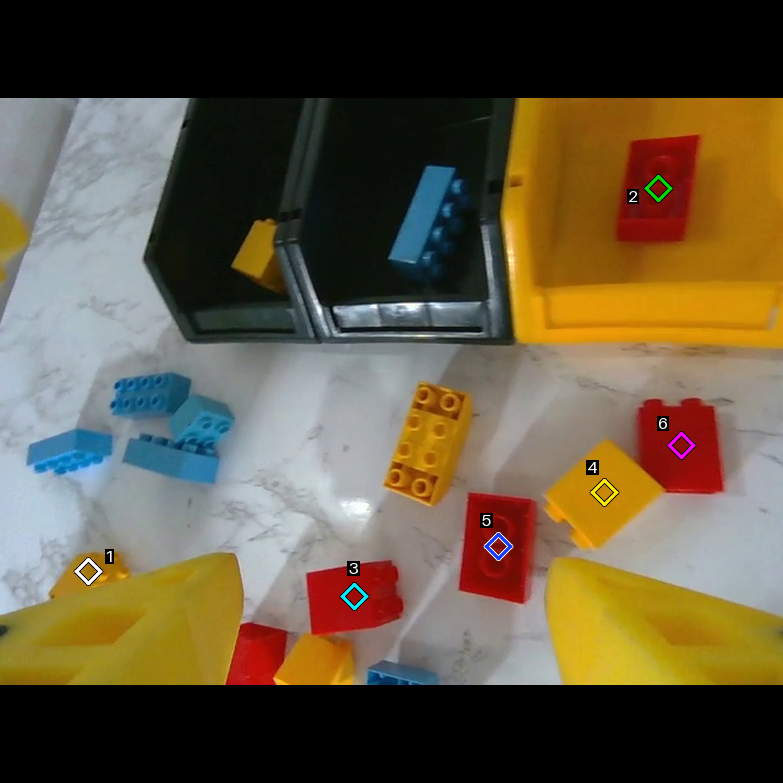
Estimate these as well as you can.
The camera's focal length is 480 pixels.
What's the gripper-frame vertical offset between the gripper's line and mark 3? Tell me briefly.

12.5 cm down relative to the gripper axis.

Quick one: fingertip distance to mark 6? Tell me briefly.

Around 17.7 cm, I'd say.

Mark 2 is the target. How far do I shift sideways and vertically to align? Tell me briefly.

The move is 13.0 cm right and 6.7 cm up.

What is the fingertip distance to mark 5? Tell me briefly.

Around 15.5 cm, I'd say.

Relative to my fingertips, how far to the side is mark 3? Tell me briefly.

Approximately 2.1 cm left.

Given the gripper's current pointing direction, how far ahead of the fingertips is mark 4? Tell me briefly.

That'd be 10.4 cm.

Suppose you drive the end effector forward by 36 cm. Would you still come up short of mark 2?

no

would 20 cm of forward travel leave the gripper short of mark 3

no

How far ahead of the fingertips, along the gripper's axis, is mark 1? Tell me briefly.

Around 18.2 cm forward.

